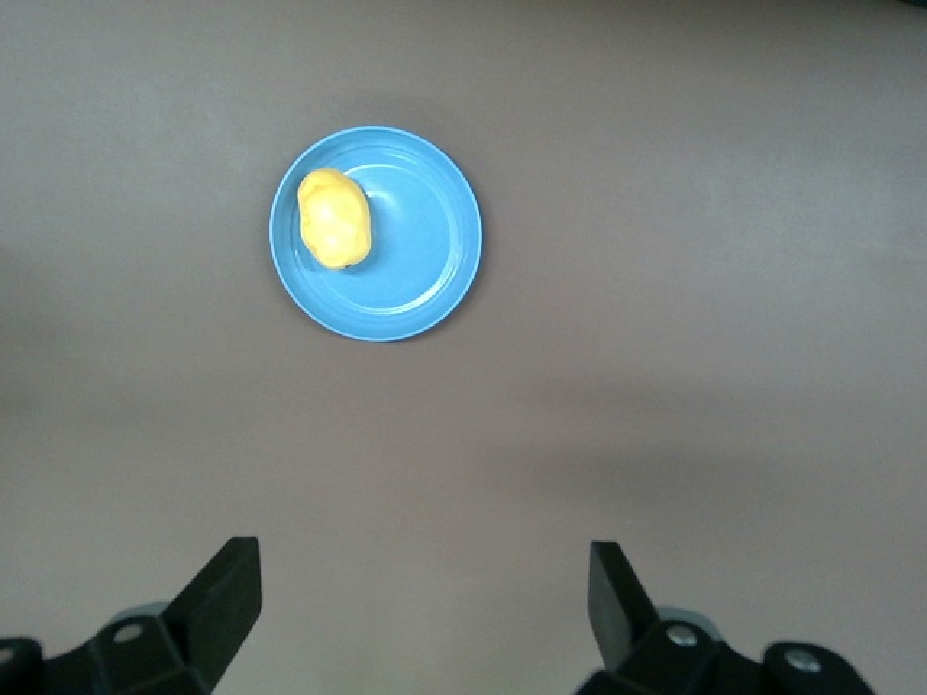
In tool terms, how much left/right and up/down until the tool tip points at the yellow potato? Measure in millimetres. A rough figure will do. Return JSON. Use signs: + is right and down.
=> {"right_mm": -104, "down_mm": -150}
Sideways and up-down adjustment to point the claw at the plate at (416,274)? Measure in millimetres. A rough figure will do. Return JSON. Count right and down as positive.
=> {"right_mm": -35, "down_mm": -88}
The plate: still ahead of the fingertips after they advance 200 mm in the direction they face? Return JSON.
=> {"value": true}
